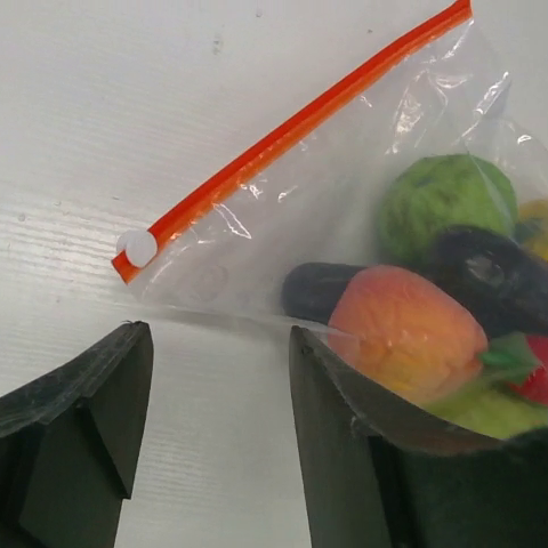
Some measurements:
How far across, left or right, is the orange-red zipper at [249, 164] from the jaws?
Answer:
Something like 0.011 m right.
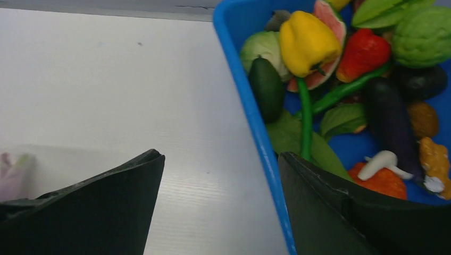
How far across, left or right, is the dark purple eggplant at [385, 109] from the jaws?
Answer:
Something like 0.224 m right.
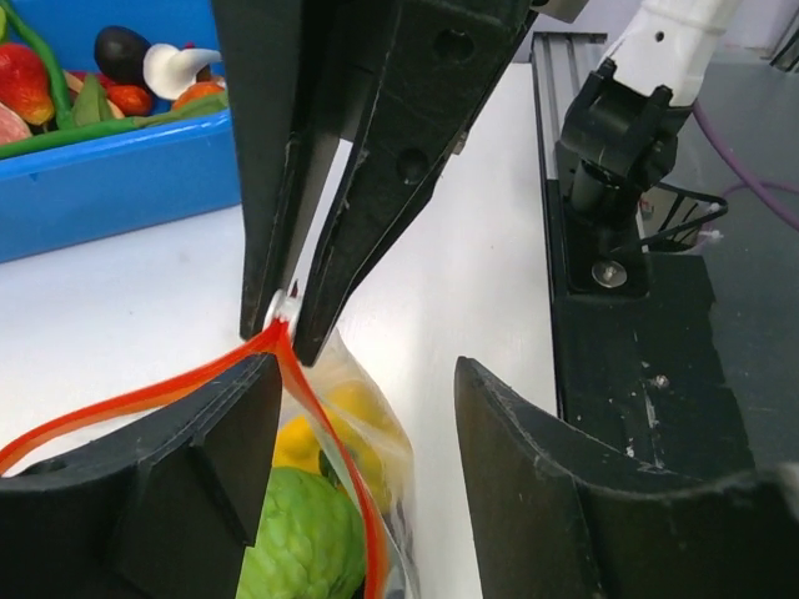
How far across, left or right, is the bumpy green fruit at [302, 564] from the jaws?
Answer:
Something like 0.027 m left.
